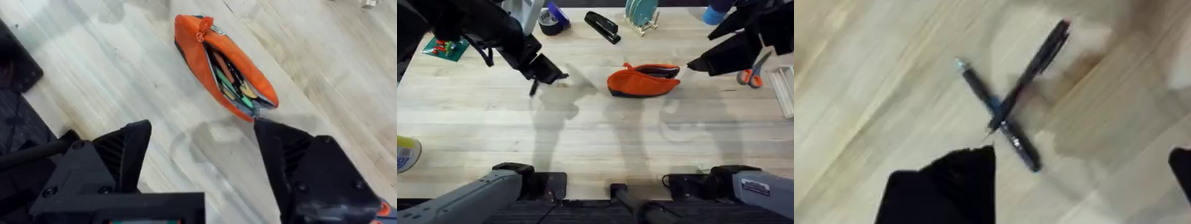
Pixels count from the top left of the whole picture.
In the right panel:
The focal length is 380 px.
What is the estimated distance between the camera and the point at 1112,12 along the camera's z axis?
0.360 metres

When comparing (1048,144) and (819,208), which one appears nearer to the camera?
(1048,144)

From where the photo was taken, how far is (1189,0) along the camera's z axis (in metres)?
0.342

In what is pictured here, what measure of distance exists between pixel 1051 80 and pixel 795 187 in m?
0.355

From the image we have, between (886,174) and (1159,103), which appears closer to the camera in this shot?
(1159,103)

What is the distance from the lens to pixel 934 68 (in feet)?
1.362

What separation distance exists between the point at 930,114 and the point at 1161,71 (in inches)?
9.39

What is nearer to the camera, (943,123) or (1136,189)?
(1136,189)

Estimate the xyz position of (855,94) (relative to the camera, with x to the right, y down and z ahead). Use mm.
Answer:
(-158, -20, 446)

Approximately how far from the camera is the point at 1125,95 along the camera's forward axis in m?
0.369

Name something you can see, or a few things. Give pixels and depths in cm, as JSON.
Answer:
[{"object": "crossed pens", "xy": [1025, 79], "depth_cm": 38.1}]

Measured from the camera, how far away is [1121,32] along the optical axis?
361 millimetres

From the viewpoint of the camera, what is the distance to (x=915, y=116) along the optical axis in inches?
16.99

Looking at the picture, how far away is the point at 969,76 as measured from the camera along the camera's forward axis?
1.309ft

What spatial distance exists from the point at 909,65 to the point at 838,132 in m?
0.127

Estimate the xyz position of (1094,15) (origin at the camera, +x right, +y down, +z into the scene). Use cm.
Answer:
(9.6, -9.1, 36.4)

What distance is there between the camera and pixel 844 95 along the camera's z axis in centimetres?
45.0

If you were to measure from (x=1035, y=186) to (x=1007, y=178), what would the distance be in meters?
0.031
